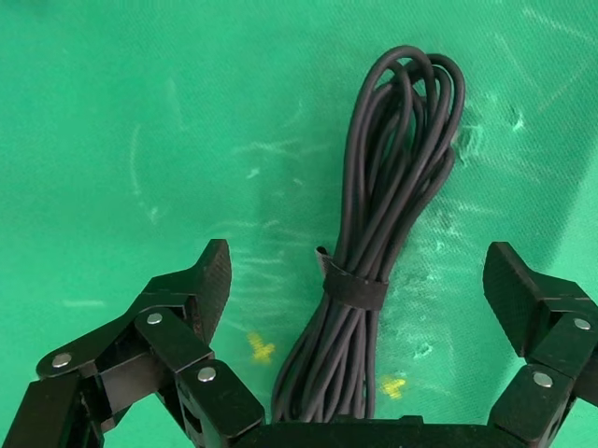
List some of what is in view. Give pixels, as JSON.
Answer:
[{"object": "data cable", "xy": [395, 206]}]

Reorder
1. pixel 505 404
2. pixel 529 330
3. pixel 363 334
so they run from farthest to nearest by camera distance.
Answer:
pixel 363 334 → pixel 529 330 → pixel 505 404

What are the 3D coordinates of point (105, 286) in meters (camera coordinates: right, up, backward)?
(-0.089, -0.029, -0.196)

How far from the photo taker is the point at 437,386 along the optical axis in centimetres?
18.8

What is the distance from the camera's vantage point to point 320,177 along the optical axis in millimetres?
173

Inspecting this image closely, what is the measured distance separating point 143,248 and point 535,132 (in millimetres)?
176

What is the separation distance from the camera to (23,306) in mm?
203

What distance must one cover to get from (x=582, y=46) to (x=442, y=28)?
0.056 meters

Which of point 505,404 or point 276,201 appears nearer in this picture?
point 505,404

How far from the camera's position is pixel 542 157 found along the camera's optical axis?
160mm

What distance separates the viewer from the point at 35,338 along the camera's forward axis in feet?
0.675

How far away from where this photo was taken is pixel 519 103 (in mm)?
157

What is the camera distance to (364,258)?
0.498 ft

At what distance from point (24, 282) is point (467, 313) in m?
0.206

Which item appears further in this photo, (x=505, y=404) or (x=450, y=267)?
(x=450, y=267)

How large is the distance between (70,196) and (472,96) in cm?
17.7

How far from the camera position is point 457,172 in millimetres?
165

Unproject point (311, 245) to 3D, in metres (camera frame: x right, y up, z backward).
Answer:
(0.006, -0.010, -0.180)
